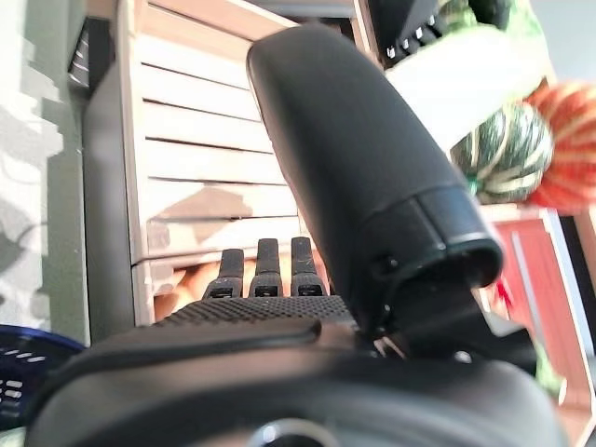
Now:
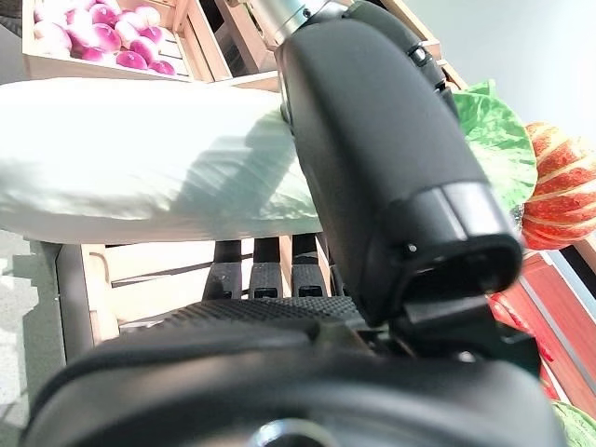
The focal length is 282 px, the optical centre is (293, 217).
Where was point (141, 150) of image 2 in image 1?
out of view
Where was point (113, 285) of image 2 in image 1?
[147, 139]
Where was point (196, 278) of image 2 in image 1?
[221, 158]
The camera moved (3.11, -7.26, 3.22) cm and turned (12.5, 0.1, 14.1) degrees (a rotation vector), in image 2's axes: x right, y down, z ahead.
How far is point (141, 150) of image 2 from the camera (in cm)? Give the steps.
Match in image 1: out of view, so can't triangulate
Estimated depth ≈ 10.6 cm
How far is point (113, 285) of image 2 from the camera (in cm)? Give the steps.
Match in image 1: (147, 139)
Lens distortion: small
With the camera's turn undone = (147, 139) rotated by (-12.5, -0.1, -14.1) degrees = (143, 238)
Shift in y = 238 - 285 = -47 px
Pixels from centre = 238 - 217 = 21 px
Depth = (focal length * move down - pixels from centre * move ahead) / shift = (282 * (-7.26) - 21 * 3.22) / (-47) = (-2047.32 - 67.62) / (-47) = -2114.94 / (-47) = 45.0 cm
